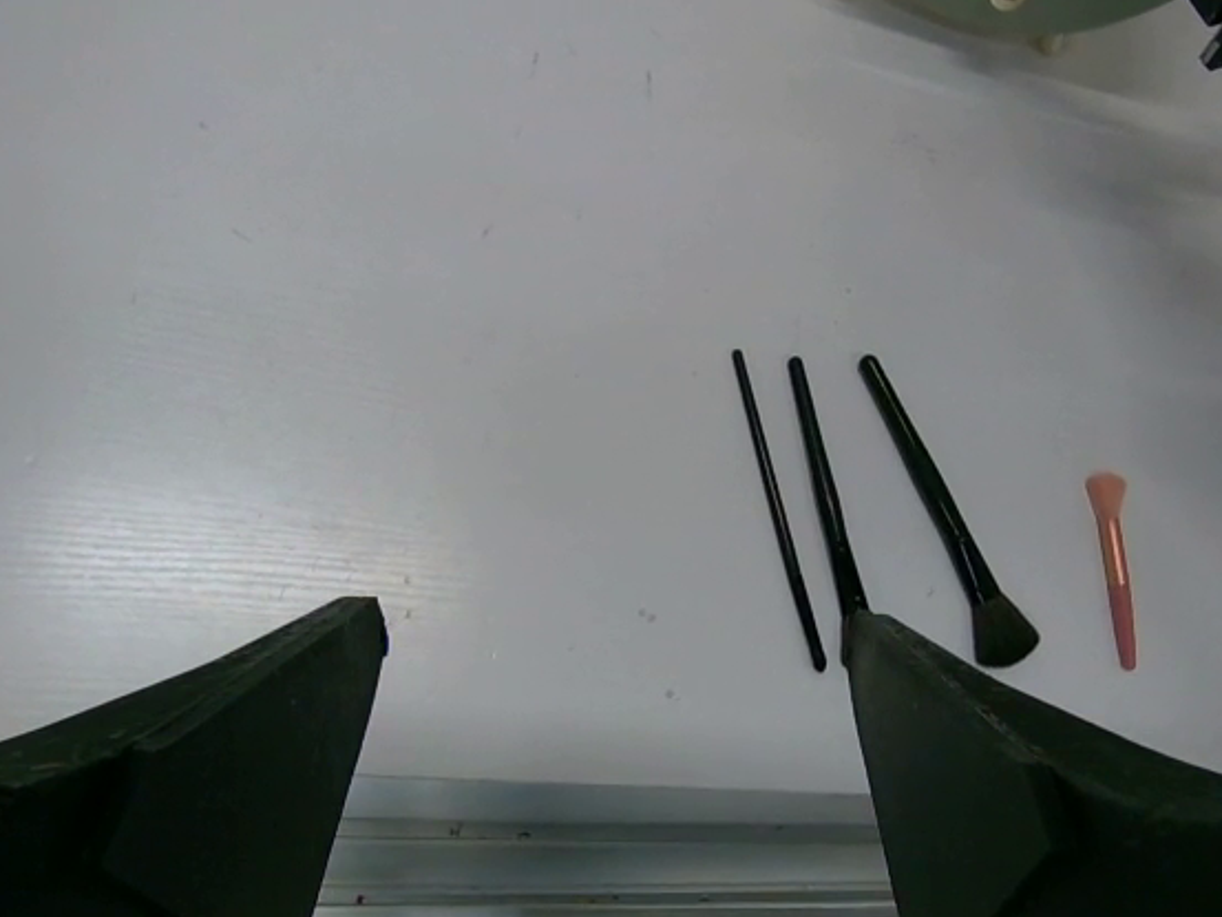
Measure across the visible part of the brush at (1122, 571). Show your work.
Actual size ≈ 10.3 cm
Edges: (1103, 471), (1135, 640)
Size in pixels = √((1135 − 1103)² + (640 − 471)²) = 172 px
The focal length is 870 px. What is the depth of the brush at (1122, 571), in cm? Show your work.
Distance from the camera = focal length × actual size / size in pixels = 870 × 10.3 / 172 = 52.1 cm
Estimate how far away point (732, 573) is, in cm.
45.0
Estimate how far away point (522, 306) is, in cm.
44.1
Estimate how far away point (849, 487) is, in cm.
47.6
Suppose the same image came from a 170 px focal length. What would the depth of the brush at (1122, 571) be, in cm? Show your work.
Distance from the camera = focal length × actual size / size in pixels = 170 × 10.3 / 172 = 10.2 cm
